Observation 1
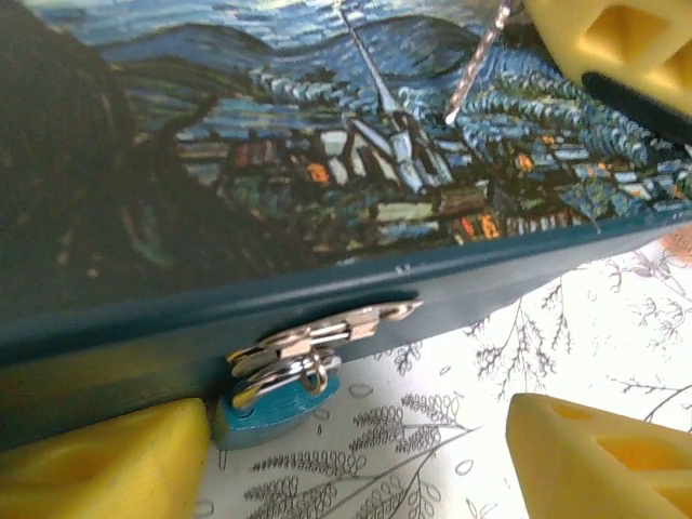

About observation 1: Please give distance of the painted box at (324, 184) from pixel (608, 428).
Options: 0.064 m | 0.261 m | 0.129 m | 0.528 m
0.064 m
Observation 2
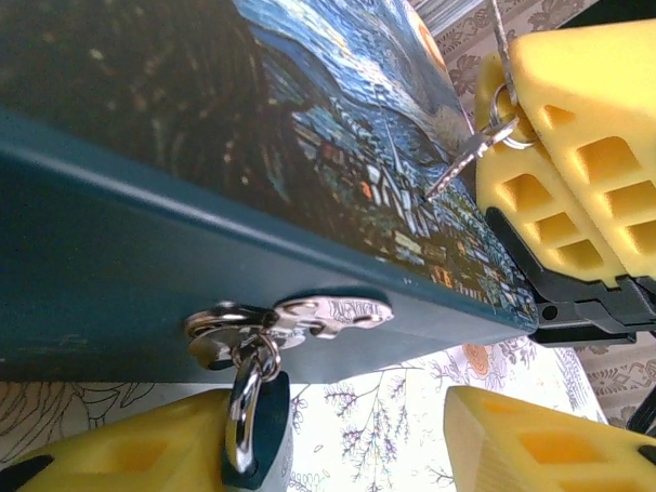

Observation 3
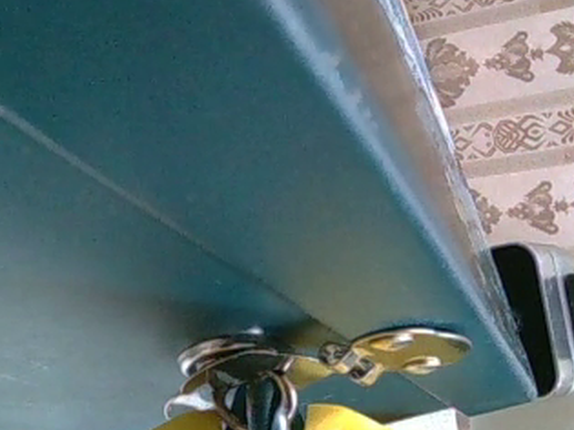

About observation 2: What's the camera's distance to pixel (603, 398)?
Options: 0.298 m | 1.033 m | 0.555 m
0.555 m
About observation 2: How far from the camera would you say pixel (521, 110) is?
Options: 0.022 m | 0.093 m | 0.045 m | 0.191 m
0.093 m
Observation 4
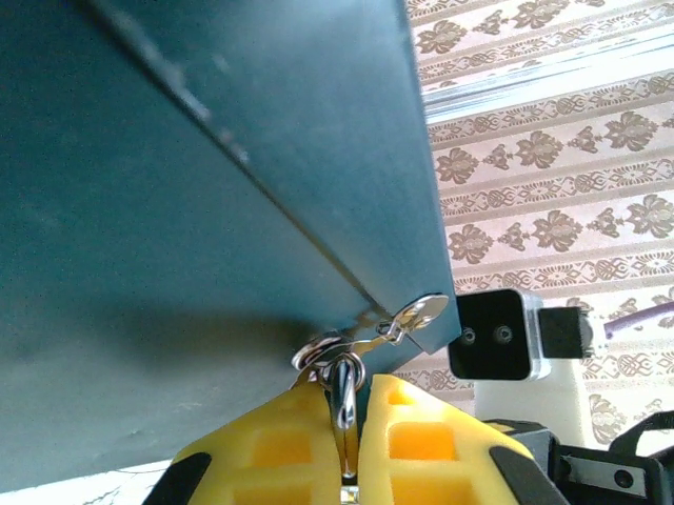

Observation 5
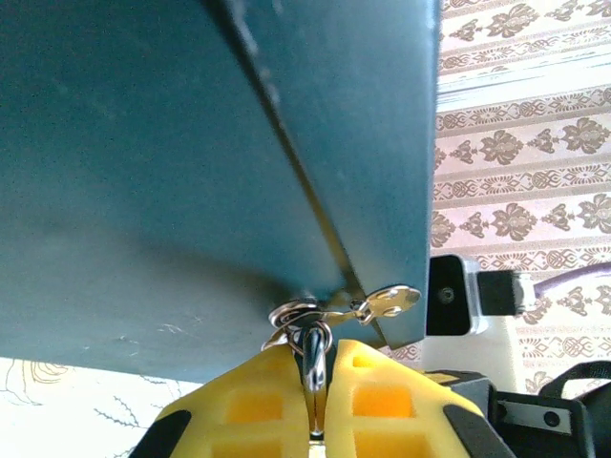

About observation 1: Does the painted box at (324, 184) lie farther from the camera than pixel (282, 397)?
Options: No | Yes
No
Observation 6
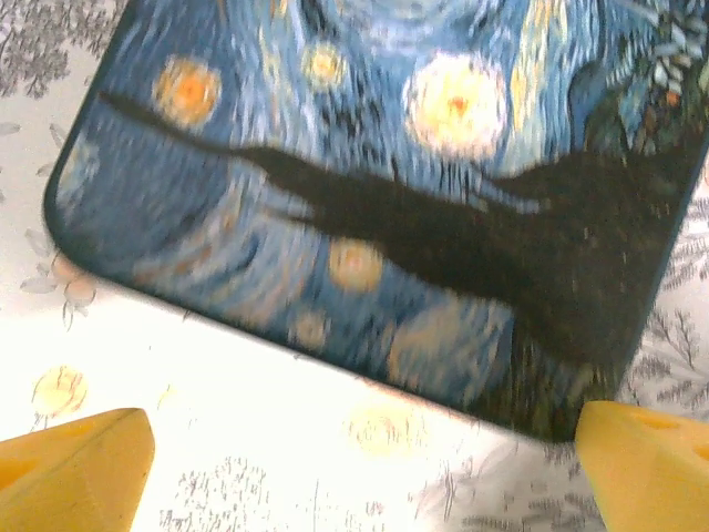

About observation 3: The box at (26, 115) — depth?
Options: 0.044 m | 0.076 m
0.044 m
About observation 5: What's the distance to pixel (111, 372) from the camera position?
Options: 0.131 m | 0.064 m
0.131 m
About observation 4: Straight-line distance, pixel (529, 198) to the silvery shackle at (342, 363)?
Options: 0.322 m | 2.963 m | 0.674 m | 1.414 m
0.674 m
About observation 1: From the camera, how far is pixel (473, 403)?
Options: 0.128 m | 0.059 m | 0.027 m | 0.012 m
0.128 m
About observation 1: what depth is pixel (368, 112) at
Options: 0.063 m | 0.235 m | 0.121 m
0.063 m
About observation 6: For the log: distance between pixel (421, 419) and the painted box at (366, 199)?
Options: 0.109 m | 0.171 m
0.109 m
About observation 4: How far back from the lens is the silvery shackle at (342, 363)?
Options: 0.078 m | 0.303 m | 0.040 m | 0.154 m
0.078 m
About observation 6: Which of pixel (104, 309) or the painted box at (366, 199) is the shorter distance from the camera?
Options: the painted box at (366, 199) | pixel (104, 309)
the painted box at (366, 199)
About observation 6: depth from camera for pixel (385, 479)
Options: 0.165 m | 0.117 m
0.165 m
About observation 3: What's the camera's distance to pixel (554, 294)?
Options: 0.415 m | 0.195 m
0.195 m
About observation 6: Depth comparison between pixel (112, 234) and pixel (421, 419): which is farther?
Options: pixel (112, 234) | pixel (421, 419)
pixel (421, 419)
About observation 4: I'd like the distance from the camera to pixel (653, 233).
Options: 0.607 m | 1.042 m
0.607 m
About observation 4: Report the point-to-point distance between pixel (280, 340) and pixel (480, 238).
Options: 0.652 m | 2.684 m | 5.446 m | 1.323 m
0.652 m
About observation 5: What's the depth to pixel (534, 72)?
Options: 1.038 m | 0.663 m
0.663 m
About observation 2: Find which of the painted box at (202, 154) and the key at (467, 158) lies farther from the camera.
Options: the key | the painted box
the key
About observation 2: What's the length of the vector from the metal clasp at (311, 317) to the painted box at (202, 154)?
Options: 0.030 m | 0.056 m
0.030 m
